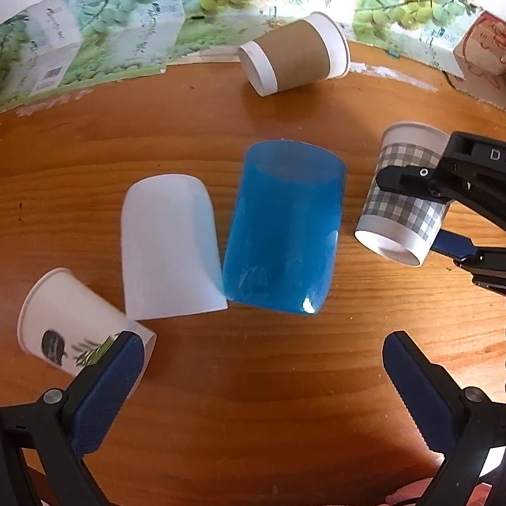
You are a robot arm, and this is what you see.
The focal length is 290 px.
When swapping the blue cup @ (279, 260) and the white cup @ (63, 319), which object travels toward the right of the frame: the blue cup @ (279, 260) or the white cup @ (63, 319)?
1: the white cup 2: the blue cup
1
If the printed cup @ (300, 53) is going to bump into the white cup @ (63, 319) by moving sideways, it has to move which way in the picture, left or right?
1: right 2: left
2
